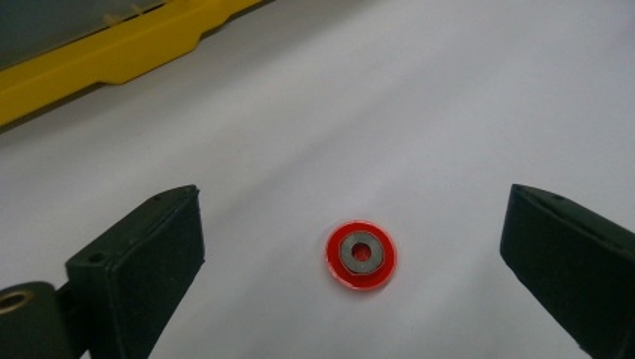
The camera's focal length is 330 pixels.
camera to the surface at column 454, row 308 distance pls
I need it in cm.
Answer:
Its depth is about 12.9cm.
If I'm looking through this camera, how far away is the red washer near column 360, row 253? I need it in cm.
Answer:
13.6cm or so.
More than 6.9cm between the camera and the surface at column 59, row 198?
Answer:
Yes.
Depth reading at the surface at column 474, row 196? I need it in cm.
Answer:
Somewhere near 15.6cm.
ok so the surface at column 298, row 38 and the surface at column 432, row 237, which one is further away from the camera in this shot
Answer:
The surface at column 298, row 38 is further away.
